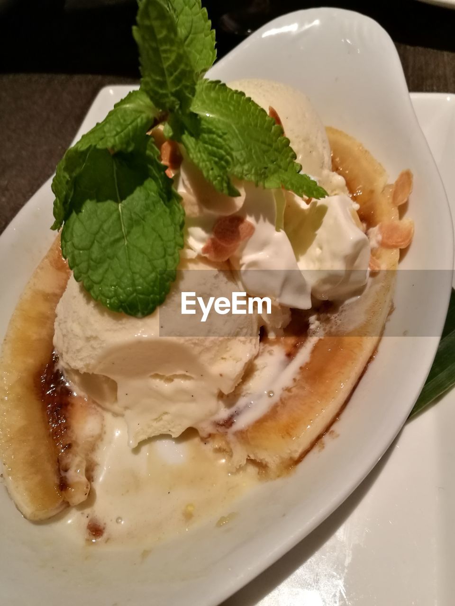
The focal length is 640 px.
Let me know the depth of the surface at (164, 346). About 17 centimeters from the camera.
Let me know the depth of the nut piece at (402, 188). About 19 centimeters from the camera.
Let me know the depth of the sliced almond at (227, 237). About 17 centimeters from the camera.
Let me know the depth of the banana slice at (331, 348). About 18 centimeters from the camera.
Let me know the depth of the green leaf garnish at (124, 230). About 17 centimeters from the camera.
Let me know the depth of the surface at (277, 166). About 17 centimeters from the camera.
